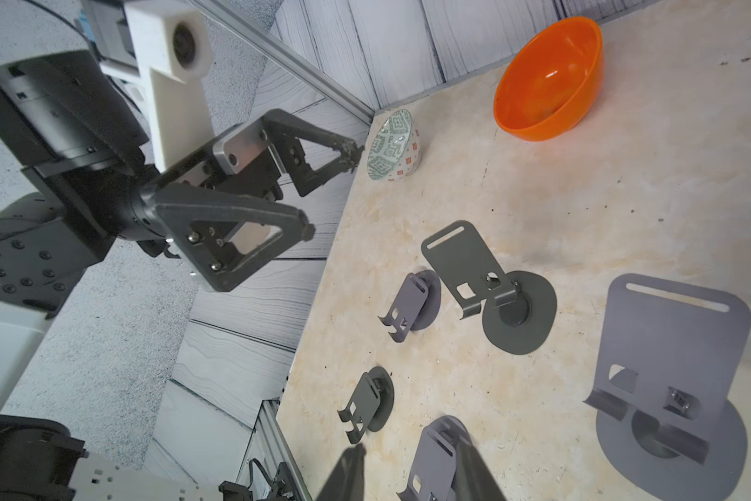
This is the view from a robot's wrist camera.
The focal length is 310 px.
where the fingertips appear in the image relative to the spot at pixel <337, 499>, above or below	above
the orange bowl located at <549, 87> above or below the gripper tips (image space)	above
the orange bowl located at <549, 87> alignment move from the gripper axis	5.9 inches right; 4.2 inches up
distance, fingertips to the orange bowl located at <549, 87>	15.1 inches
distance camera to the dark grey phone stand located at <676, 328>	6.3 inches
